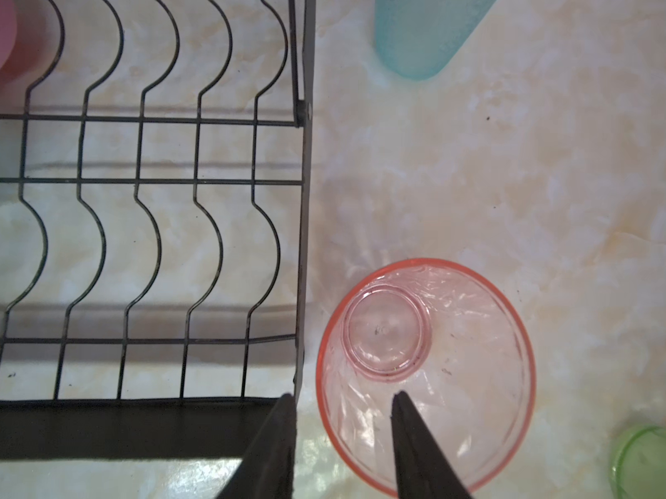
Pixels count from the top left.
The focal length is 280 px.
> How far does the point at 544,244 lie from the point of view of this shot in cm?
approx. 19.7 cm
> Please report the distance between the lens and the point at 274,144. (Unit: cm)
approx. 19.9 cm
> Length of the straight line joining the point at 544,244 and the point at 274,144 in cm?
approx. 20.6 cm
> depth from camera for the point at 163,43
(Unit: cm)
approx. 19.8 cm
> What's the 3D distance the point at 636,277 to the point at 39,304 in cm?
approx. 41.2 cm
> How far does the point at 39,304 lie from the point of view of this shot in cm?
approx. 18.7 cm
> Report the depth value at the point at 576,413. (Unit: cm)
approx. 18.8 cm
